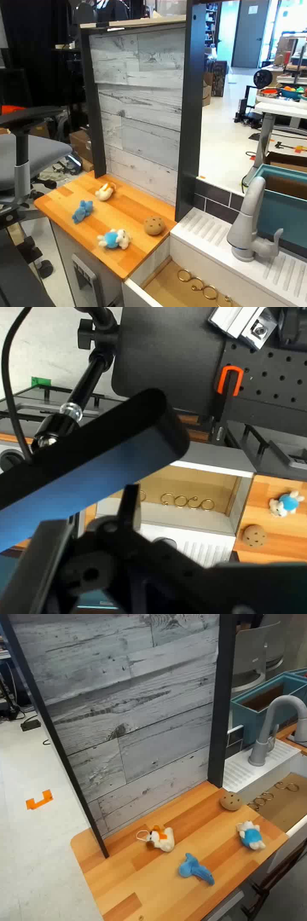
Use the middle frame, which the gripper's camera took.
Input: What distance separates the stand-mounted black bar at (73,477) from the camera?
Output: ~0.179 m
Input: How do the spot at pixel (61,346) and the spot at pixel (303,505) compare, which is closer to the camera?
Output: the spot at pixel (303,505)
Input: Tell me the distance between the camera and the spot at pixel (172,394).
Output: ~0.450 m
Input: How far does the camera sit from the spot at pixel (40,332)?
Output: ~1.143 m
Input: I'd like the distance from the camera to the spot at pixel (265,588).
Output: ~0.085 m
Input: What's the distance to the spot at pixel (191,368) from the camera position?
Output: ~0.433 m
